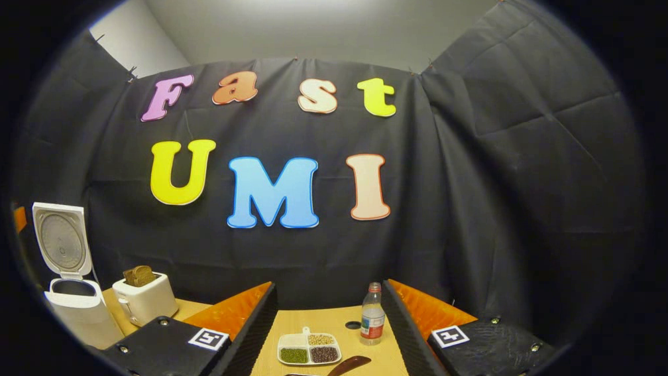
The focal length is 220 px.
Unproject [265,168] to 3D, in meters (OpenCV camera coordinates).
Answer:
(-0.274, -0.088, 0.821)

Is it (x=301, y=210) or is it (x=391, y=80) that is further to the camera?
(x=391, y=80)

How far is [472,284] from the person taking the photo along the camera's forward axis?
543 millimetres

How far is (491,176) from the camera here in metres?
0.629

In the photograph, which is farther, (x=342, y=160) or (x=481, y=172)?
(x=342, y=160)

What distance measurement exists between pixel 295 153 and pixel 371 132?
1.183ft

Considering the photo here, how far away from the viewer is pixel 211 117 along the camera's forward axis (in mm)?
812

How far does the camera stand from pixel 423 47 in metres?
1.622

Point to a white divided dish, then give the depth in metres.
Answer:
(307, 348), 0.387 metres

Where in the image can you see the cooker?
(75, 316)

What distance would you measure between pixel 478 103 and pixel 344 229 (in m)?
0.841

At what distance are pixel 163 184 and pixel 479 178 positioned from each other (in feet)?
4.234

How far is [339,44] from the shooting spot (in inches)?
70.23

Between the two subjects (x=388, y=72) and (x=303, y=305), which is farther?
(x=388, y=72)

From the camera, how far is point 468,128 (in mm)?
744

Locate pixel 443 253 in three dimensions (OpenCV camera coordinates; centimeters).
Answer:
(42.8, 28.7, 71.9)

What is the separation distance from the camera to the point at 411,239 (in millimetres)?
801

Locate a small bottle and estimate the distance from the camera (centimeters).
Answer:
(373,316), 41.2 centimeters

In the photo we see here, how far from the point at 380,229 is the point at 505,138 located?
644 millimetres

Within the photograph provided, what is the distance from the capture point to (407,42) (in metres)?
1.605
